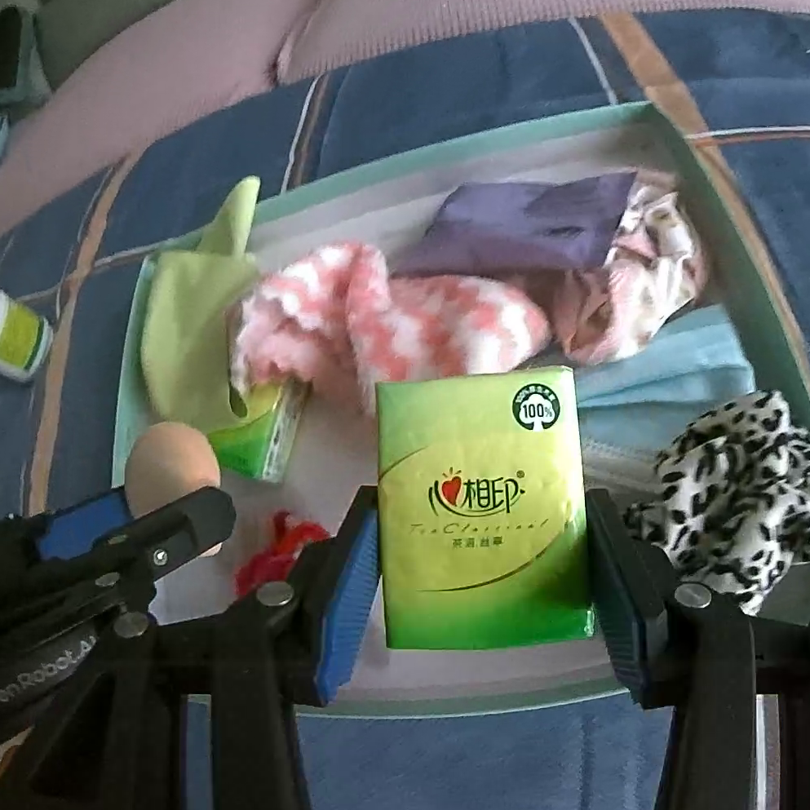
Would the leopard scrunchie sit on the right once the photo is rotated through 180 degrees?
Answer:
no
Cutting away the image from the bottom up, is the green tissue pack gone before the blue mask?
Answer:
yes
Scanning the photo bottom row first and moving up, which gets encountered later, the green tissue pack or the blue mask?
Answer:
the blue mask
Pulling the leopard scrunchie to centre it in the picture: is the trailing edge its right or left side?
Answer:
right
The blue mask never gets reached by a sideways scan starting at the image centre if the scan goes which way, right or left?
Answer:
left
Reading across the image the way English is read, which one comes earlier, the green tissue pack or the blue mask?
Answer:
the green tissue pack
